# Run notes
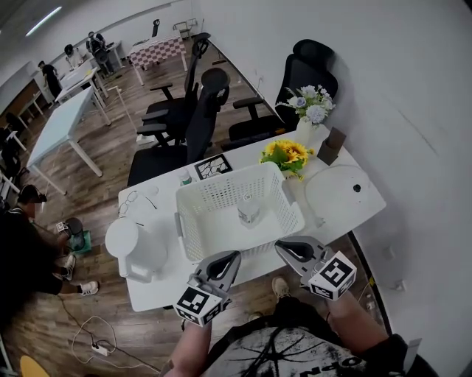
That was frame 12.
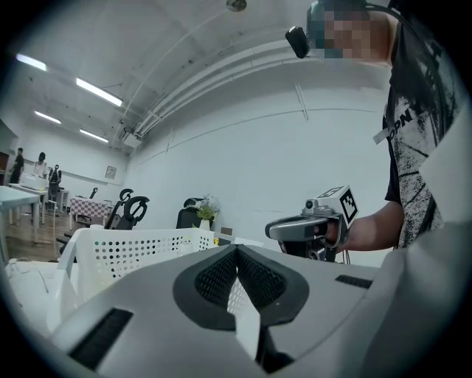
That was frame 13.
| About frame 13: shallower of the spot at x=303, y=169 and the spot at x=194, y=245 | spot at x=194, y=245 |
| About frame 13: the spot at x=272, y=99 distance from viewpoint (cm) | 117.0 |
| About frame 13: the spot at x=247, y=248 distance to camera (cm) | 9.8 |
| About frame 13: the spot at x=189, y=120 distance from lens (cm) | 192.3 |
